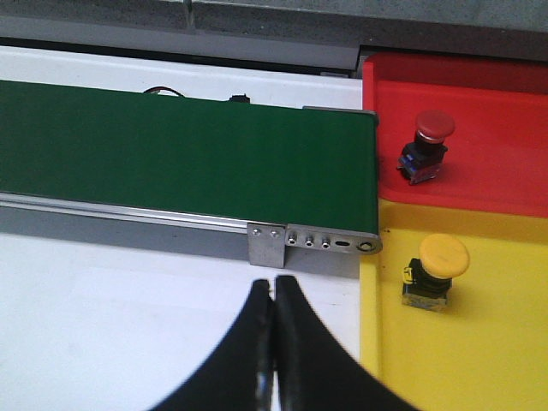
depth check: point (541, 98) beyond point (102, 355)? yes
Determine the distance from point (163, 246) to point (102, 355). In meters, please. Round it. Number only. 0.11
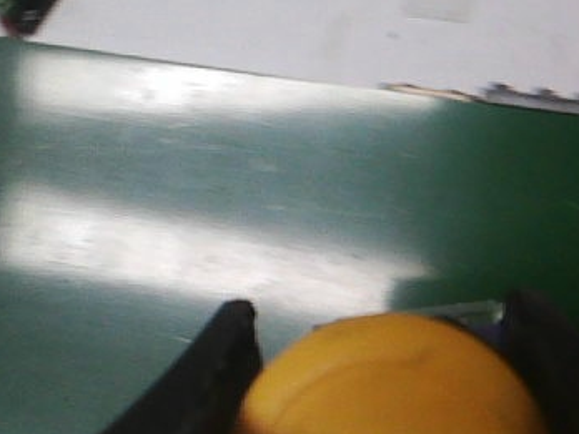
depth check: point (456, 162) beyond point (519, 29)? no
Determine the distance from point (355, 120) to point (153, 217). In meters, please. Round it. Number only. 0.07
